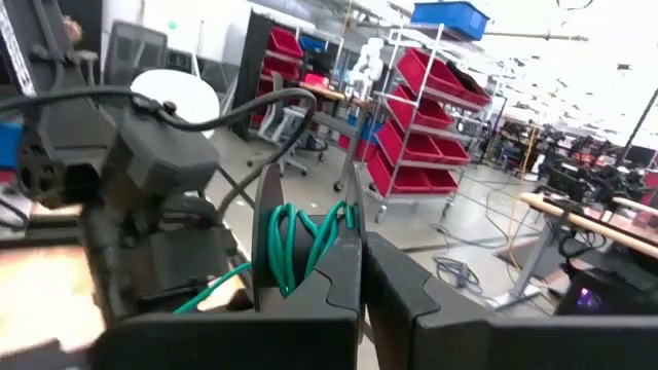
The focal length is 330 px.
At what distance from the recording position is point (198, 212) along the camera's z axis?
0.810 feet

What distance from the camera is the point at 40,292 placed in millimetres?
418

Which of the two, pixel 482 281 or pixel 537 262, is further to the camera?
pixel 482 281

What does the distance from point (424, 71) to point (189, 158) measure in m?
2.850

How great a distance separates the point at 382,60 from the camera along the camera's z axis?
10.704 feet

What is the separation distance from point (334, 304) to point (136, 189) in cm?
20.4

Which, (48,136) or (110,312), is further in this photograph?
(48,136)

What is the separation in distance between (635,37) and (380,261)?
555.5 centimetres

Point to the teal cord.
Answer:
(317, 233)

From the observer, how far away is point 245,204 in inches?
106.77

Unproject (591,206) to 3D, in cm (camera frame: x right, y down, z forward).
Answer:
(147.6, 10.9, 185.7)

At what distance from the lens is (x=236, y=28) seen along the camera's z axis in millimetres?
4505

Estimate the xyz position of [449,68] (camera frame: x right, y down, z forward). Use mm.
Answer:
(1118, -1111, 3100)

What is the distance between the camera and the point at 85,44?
3080 millimetres

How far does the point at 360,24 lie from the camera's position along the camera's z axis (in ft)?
16.820

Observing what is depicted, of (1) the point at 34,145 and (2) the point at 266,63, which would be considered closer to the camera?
(1) the point at 34,145

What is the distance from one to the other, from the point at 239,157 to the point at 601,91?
485.5 centimetres

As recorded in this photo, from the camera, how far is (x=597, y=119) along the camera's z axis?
4.600m
